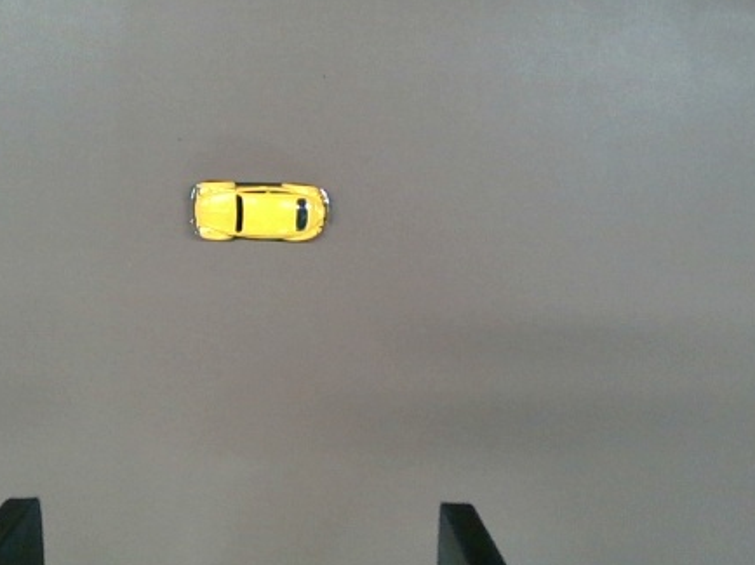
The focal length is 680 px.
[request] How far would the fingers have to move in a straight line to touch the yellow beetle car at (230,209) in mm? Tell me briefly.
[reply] It's 397 millimetres.
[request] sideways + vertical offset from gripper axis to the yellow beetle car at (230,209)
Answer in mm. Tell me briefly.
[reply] The gripper should go 34 millimetres left and 66 millimetres up.
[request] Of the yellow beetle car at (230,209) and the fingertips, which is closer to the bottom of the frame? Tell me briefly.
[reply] The fingertips are closer to the bottom edge than the yellow beetle car at (230,209).
